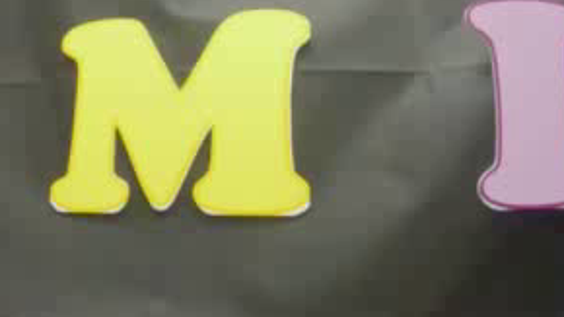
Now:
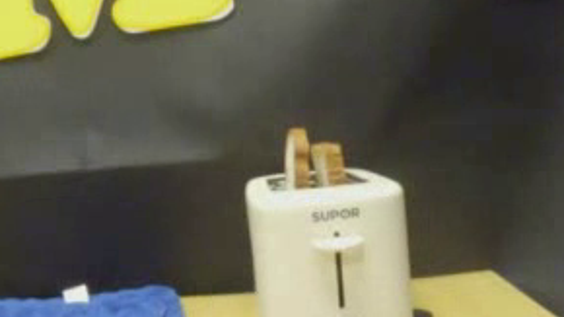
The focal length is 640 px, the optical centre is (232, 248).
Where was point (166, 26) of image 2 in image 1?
[242, 213]
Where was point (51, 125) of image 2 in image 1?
[115, 285]
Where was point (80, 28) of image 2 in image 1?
[159, 199]
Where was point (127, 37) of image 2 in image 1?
[203, 217]
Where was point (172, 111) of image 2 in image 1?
[236, 287]
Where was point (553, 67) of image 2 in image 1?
out of view
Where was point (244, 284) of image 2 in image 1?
out of view
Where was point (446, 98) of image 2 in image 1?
[483, 301]
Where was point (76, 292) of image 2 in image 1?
out of view
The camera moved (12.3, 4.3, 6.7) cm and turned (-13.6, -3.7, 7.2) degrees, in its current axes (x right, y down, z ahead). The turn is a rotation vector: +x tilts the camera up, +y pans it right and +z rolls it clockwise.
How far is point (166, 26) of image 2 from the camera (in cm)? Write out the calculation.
Match in image 1: (242, 213)
Lens distortion: too large to triangulate
Estimated depth: about 71.6 cm
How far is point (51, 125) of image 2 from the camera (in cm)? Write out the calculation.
Match in image 1: (115, 285)
Lens distortion: too large to triangulate
Estimated depth: about 77.5 cm
